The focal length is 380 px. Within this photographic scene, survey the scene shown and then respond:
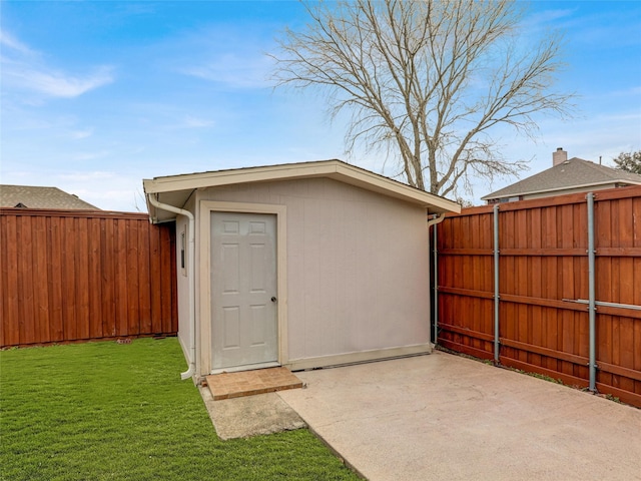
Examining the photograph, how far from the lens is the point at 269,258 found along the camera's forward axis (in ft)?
16.4

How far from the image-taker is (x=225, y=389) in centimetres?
412

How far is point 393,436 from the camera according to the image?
10.3ft

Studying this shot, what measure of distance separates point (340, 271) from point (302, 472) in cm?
305

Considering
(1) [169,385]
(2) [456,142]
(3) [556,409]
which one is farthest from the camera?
(2) [456,142]

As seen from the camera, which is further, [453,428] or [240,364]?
[240,364]

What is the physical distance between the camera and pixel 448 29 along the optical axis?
38.9 feet

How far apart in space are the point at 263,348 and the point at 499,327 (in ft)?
10.6

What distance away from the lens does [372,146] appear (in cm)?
1264

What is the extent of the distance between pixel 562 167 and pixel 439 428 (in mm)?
15118

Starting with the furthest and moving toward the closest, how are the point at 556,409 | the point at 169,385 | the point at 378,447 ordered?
the point at 169,385, the point at 556,409, the point at 378,447

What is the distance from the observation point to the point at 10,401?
149 inches

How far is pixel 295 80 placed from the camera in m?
12.7

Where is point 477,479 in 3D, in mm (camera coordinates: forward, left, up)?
(2500, -1028, -1567)

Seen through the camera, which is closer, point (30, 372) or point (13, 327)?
point (30, 372)

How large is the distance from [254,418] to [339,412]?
0.79 metres

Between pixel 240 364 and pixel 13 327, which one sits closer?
pixel 240 364

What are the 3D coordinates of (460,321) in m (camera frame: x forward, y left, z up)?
(5.96, -2.19, -1.26)

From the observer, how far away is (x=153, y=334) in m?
7.19

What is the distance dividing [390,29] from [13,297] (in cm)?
1195

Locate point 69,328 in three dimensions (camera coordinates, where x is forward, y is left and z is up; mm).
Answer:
(6535, 4303, -1503)

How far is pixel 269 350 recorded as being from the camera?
4973 millimetres

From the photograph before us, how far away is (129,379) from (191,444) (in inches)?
80.9
